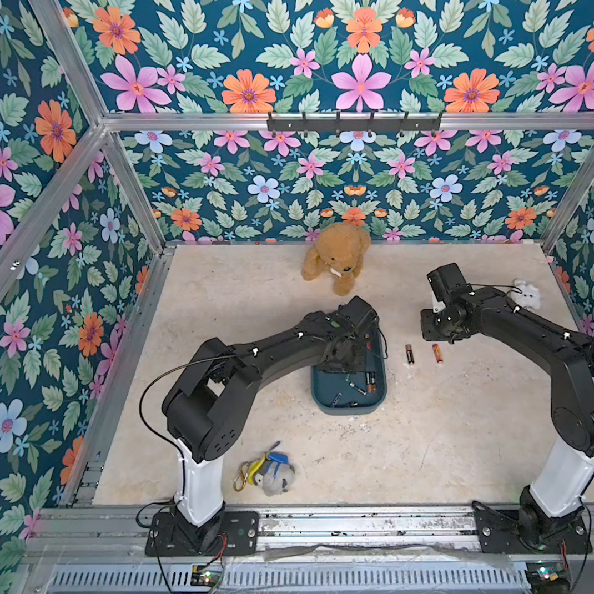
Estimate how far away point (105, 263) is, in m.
1.013
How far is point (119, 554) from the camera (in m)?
0.734
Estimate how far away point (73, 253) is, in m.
0.892
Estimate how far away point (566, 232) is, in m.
1.187
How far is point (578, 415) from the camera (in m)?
0.492
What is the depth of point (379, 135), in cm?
99.9
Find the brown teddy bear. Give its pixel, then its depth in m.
(338, 252), 0.978 m
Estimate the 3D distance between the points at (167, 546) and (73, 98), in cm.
92.9
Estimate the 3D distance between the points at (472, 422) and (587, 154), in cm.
73.0
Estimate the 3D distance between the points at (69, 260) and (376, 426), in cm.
76.0
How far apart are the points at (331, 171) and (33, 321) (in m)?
0.743
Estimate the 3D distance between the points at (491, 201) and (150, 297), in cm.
100.5
